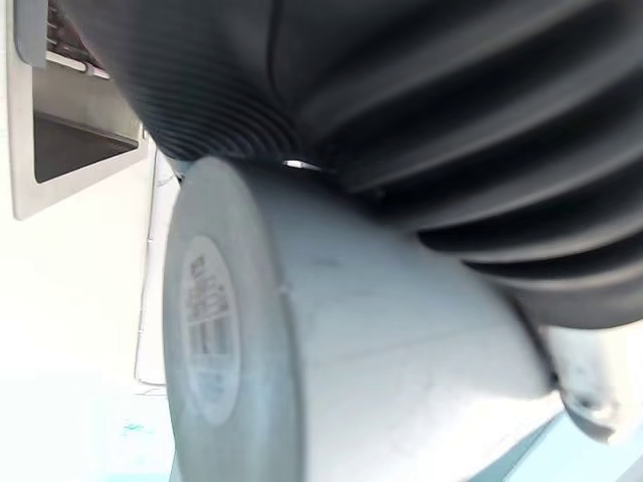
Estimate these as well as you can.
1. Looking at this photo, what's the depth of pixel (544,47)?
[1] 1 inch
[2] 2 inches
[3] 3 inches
[2] 2 inches
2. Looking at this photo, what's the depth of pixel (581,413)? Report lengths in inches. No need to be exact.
3 inches
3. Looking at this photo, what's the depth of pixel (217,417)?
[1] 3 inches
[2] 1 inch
[1] 3 inches
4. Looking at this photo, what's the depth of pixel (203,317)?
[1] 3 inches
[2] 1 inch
[1] 3 inches
